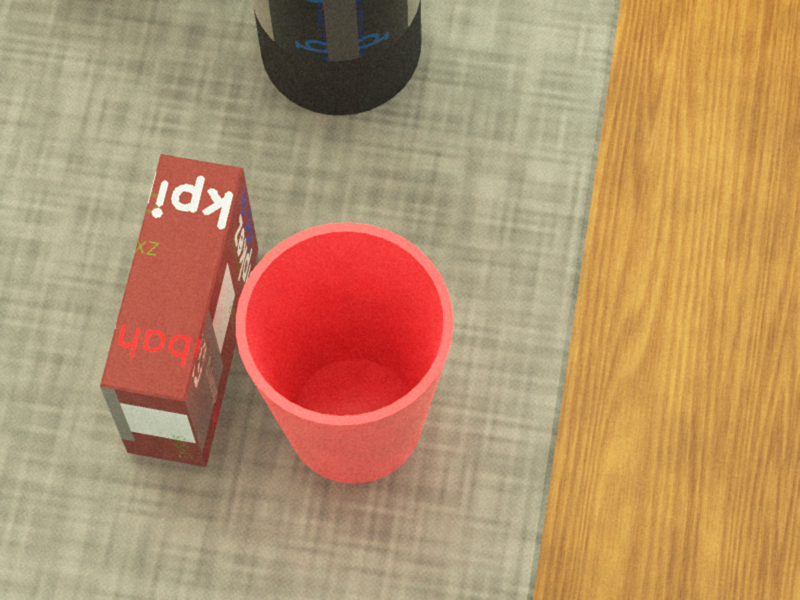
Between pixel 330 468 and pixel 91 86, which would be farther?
pixel 91 86

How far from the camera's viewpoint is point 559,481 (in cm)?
166.9

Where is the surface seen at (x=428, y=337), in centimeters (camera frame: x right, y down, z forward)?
(0.9, 1.2, 71.5)

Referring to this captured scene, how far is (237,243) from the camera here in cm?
74.3

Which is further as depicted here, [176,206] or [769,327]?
[769,327]

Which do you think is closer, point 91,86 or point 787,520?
point 91,86

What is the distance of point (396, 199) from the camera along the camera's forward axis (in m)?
0.798

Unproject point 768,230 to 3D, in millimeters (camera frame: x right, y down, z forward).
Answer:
(290, -55, 1744)

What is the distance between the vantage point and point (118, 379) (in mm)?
700

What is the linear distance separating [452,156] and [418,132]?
0.052ft

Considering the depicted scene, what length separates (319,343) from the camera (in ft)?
2.475

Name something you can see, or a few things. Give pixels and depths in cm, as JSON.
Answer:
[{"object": "box", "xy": [181, 311], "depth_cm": 70.9}]

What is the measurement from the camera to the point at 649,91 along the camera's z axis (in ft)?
5.877

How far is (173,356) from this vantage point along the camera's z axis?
2.307 feet

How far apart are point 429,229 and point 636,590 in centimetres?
89.1

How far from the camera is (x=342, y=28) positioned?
75.1 cm

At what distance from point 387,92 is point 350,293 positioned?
107mm

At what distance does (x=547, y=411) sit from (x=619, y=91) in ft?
3.455
